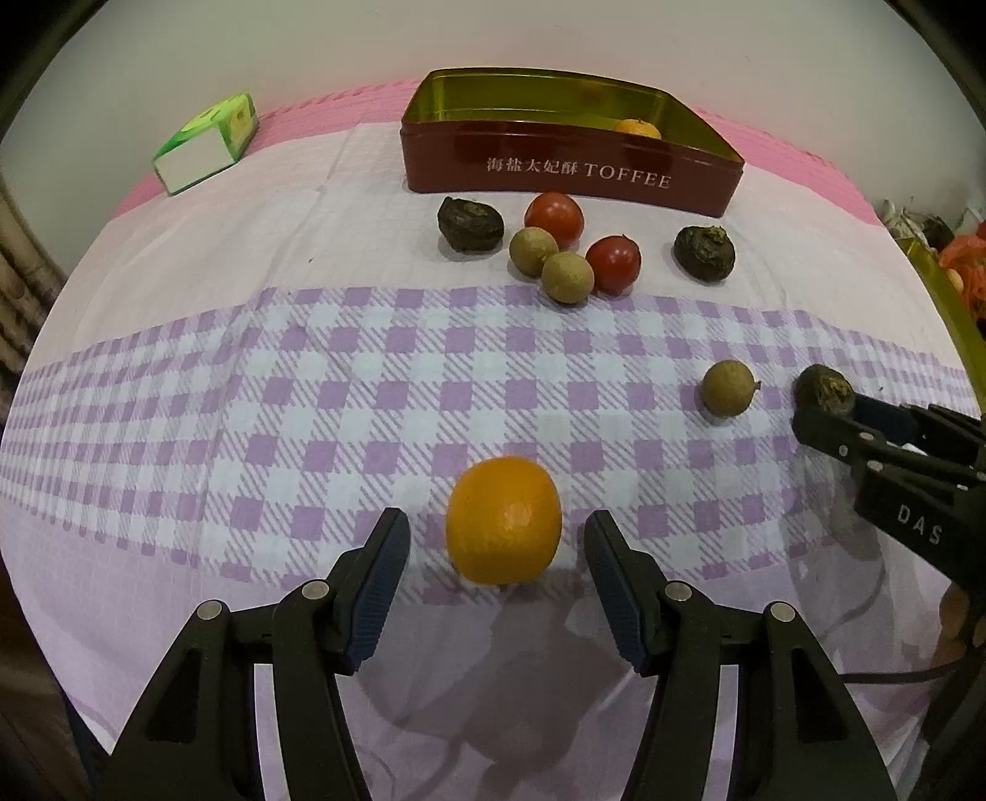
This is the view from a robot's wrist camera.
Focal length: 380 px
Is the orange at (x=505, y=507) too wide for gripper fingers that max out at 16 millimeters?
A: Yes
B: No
A: Yes

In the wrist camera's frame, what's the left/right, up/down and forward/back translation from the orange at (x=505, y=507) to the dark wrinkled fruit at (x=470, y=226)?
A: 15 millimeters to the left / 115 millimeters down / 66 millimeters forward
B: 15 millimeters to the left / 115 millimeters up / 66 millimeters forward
B: 15 millimeters to the left / 115 millimeters up / 66 millimeters forward

